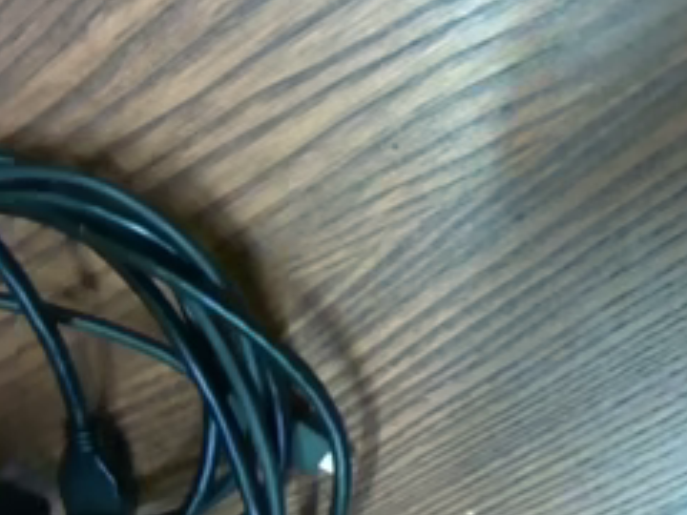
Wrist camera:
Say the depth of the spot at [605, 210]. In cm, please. Close to 19.2 centimetres.
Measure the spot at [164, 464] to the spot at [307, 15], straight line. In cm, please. ~12.4 centimetres
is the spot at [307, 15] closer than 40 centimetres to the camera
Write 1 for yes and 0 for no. 1
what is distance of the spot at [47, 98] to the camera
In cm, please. Somewhere near 22.8 centimetres.
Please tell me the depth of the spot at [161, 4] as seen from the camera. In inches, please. Close to 8.3 inches.
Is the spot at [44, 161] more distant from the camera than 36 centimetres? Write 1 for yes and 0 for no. 0
